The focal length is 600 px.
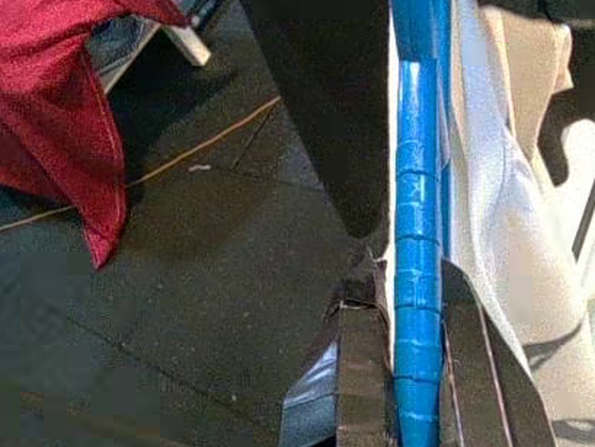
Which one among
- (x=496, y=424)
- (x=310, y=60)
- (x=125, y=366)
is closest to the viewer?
(x=496, y=424)

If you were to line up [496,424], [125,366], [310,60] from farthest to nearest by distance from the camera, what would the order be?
[125,366] > [310,60] > [496,424]

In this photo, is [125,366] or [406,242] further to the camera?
[125,366]

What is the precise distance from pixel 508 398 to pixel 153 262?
117.1cm

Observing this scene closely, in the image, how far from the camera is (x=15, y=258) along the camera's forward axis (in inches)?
54.26

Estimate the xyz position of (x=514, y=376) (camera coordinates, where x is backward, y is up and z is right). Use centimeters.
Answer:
(-7.5, -2.0, 2.8)

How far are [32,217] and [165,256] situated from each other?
435mm

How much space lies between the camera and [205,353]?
1045mm

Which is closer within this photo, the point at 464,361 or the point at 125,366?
the point at 464,361

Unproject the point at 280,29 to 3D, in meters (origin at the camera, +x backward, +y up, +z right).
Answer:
(-0.386, 0.130, -0.012)

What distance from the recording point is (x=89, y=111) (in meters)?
1.144

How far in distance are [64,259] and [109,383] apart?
0.339 metres

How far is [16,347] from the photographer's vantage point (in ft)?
4.048

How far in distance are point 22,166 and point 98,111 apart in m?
0.270

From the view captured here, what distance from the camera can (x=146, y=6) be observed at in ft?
3.770

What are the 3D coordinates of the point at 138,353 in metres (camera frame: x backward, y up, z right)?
(-1.104, -0.230, -0.283)

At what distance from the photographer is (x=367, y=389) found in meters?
0.072

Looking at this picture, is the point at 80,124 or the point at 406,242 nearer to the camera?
the point at 406,242

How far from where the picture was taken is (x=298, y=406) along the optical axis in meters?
0.074

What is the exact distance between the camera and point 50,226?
138.6 centimetres

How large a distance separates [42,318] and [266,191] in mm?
524

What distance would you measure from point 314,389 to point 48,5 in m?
1.223

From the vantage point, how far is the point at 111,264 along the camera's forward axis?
1.247 meters
